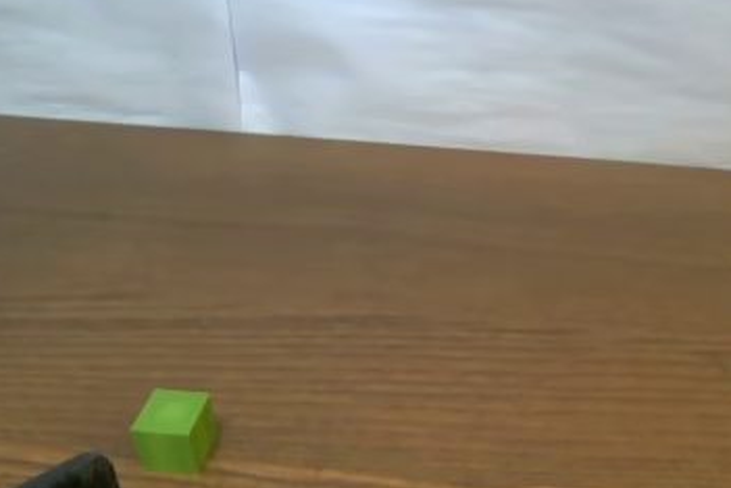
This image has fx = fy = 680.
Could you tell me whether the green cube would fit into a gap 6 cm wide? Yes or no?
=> Yes.
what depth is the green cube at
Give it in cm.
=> 30.2 cm.
